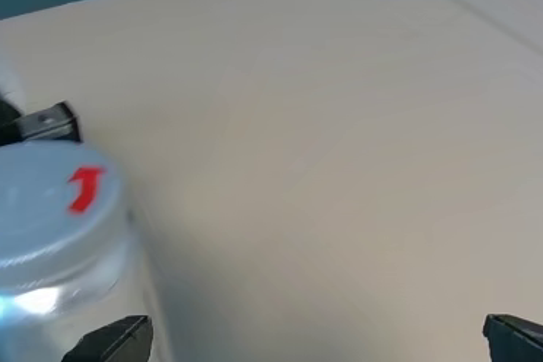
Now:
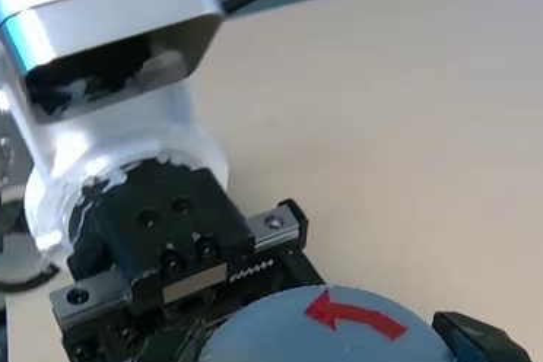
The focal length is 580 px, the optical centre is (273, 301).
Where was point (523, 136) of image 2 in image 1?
[365, 98]
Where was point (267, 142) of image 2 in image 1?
[132, 109]
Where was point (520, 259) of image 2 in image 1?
[354, 200]
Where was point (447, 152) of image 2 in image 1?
[297, 113]
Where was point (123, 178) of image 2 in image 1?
out of view
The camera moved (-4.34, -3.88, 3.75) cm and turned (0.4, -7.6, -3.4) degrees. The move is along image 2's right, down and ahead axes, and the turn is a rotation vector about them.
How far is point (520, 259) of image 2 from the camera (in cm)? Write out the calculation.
In image 1: (354, 200)
Lens distortion: small
Without the rotation = (354, 200) rotated by (-0.4, 7.6, 3.4) degrees = (440, 209)
Disparity in x = 440 − 520 = -80 px
Pixels from centre = 440 − 273 = 167 px
Depth = (focal length × move right − pixels from centre × move ahead) / disparity = (580 × (-4.34) − 167 × 3.75) / (-80) = (-2517.2 − 626.25) / (-80) = -3143.45 / (-80) = 39.3 cm
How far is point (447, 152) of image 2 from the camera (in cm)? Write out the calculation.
In image 1: (297, 113)
Lens distortion: small
Without the rotation = (297, 113) rotated by (-0.4, 7.6, 3.4) degrees = (386, 119)
Disparity in x = 386 − 447 = -61 px
Pixels from centre = 386 − 273 = 113 px
Depth = (focal length × move right − pixels from centre × move ahead) / disparity = (580 × (-4.34) − 113 × 3.75) / (-61) = (-2517.2 − 423.75) / (-61) = -2940.95 / (-61) = 48.2 cm
